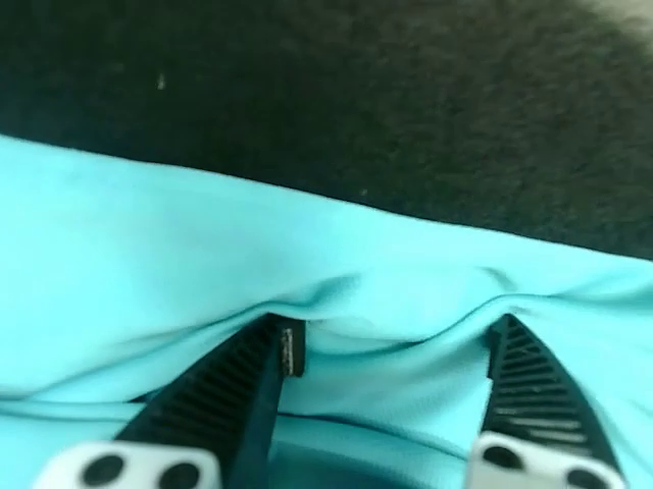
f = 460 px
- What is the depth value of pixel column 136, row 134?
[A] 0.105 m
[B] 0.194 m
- [A] 0.105 m
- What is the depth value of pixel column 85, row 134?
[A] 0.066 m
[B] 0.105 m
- [B] 0.105 m
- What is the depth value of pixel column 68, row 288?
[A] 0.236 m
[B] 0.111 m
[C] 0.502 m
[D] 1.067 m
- [B] 0.111 m
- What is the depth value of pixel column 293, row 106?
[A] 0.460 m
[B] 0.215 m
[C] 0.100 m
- [C] 0.100 m
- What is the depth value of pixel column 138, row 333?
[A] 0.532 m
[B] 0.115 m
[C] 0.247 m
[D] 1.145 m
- [B] 0.115 m
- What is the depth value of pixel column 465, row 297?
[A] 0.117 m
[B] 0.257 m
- [A] 0.117 m
